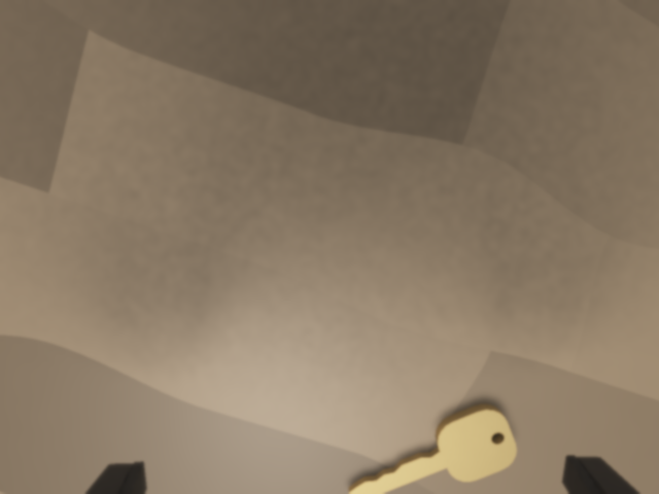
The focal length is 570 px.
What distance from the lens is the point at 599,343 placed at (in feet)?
0.54

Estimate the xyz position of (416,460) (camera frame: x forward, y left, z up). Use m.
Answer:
(0.167, -0.026, -0.063)

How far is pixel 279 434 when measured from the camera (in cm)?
16.6

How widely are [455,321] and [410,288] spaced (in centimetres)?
1.7

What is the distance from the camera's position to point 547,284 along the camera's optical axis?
0.523 feet

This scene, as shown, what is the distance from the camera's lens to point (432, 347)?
16.2 cm

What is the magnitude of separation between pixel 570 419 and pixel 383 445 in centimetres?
5.6

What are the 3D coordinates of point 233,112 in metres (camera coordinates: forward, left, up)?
(0.143, 0.024, 0.034)

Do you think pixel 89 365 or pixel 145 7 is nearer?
pixel 145 7

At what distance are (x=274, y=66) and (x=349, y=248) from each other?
5.0cm

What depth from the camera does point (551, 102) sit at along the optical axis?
0.482 feet

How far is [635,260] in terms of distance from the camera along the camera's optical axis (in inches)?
6.26

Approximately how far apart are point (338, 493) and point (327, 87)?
0.12 m

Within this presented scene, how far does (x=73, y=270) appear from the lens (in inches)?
5.94

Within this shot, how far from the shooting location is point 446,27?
0.14 m

